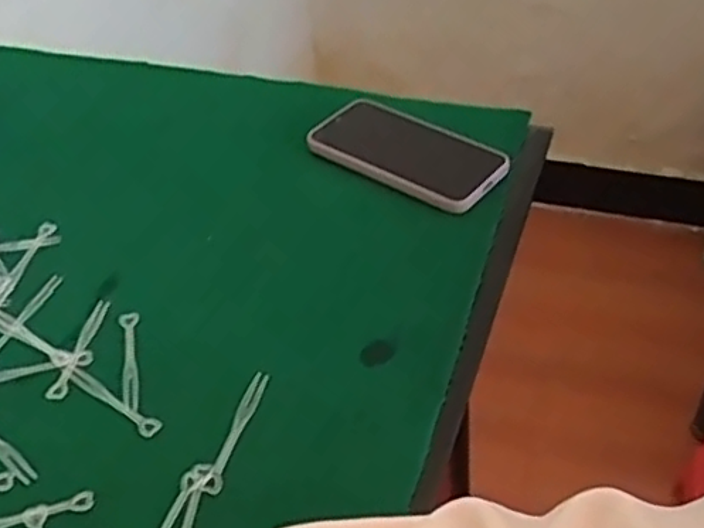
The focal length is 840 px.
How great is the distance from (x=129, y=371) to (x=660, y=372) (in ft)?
3.562

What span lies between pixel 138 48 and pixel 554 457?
853 millimetres

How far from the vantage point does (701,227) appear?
1643mm

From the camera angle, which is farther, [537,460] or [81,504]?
[537,460]

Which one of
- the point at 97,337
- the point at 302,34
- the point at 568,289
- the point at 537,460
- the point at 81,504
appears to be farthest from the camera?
the point at 302,34

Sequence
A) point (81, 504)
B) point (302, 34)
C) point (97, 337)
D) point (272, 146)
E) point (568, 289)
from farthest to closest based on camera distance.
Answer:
point (302, 34) > point (568, 289) > point (272, 146) > point (97, 337) > point (81, 504)

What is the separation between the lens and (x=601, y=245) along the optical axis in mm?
1530

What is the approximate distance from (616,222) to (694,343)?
0.314m

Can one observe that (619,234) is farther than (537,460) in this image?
Yes

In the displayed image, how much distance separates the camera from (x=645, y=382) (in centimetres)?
139.7

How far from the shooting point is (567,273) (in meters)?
1.470

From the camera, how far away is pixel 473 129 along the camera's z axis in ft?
2.322

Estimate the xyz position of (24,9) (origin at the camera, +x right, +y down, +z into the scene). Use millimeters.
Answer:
(-414, -326, 1174)

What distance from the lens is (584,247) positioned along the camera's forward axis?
152.4cm

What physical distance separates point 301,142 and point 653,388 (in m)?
0.938

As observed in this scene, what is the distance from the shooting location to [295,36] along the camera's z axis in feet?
5.532

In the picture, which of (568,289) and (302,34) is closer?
(568,289)

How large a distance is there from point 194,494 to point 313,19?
133.5cm

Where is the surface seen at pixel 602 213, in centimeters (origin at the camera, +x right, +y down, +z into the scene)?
(50.9, -10.4, 166.8)

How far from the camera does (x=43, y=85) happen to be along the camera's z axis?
83.6 cm

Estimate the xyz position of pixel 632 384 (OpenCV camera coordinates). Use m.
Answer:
(0.476, 0.204, 1.378)

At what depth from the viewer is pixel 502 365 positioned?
1.417 m

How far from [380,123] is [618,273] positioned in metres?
0.885
